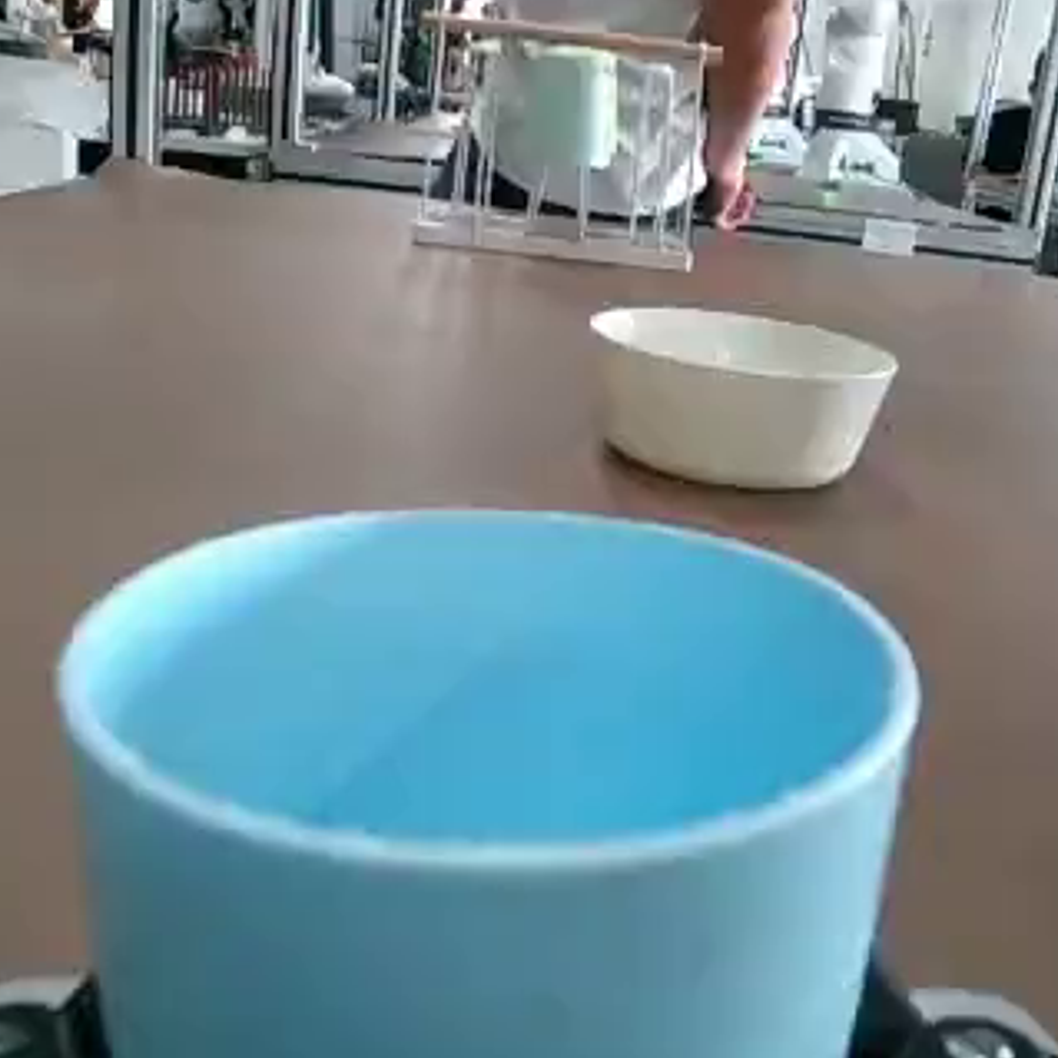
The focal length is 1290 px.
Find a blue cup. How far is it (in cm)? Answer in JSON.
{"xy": [492, 814], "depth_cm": 14.0}
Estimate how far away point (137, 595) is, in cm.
10.9
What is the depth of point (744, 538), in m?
0.414
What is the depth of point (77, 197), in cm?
105.4
